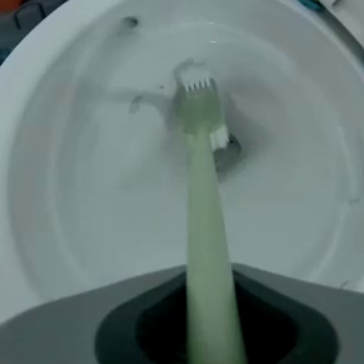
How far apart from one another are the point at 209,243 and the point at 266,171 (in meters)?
0.151

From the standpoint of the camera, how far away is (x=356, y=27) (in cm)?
13.5

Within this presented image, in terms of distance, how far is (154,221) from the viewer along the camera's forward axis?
0.201m

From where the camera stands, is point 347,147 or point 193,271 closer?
point 193,271

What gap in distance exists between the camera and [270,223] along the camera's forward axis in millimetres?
209

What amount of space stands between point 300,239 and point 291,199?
4.8cm

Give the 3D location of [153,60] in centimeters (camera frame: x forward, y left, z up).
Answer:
(19.4, 3.3, 13.0)

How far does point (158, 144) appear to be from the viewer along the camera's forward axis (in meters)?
0.214

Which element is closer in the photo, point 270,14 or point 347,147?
point 270,14

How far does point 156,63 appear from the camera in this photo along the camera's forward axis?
0.643 feet

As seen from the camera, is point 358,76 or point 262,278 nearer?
point 262,278

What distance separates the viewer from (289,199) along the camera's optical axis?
215 millimetres

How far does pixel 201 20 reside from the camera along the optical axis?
185 millimetres

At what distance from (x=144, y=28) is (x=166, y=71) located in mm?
52

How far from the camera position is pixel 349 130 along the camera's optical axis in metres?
0.185

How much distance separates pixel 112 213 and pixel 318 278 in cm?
21.1

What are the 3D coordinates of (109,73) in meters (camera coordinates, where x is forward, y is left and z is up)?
(0.176, 0.072, 0.104)
